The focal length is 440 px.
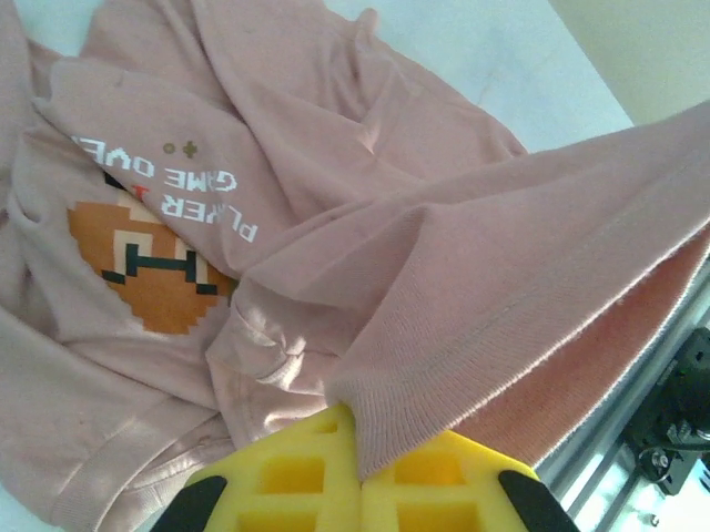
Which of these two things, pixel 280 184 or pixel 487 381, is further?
pixel 280 184

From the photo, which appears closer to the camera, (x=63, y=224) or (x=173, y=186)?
(x=63, y=224)

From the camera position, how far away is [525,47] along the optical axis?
536mm

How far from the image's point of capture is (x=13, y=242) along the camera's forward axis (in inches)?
9.03

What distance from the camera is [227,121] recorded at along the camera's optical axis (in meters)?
0.29

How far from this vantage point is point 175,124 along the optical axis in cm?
27.9

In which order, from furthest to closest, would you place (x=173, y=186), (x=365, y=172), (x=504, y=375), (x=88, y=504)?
1. (x=365, y=172)
2. (x=173, y=186)
3. (x=88, y=504)
4. (x=504, y=375)

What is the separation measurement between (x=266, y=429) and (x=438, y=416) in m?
0.20

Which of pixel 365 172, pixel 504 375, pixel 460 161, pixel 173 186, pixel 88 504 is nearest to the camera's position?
pixel 504 375

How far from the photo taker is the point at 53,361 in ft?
0.71

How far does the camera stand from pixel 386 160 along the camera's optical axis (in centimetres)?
36.1

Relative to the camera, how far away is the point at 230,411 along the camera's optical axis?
0.795ft

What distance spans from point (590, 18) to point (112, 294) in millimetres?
726

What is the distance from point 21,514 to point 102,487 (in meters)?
0.04

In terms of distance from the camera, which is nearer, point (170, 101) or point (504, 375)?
point (504, 375)

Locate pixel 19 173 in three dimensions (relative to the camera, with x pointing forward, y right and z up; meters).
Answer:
(0.227, -0.177, 0.048)

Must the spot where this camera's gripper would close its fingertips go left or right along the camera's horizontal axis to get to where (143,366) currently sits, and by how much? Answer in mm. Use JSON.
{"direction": "left", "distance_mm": 116}

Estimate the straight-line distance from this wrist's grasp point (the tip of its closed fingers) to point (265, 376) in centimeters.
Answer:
14.7

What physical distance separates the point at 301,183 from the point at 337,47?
173 mm

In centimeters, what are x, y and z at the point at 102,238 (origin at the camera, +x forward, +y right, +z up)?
(24.3, -14.2, 1.5)

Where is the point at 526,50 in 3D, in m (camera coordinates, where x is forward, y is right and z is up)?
(0.535, 0.211, 0.266)

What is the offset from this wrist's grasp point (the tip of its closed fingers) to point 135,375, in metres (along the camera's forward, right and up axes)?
(0.139, -0.119, -0.024)

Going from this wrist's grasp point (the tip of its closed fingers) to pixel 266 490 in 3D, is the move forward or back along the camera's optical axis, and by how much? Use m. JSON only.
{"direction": "back", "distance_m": 0.030}

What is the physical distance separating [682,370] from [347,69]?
1.458 feet

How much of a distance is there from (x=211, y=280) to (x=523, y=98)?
415mm

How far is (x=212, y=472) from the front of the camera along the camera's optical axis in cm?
6.5

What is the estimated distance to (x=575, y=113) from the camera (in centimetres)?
53.4
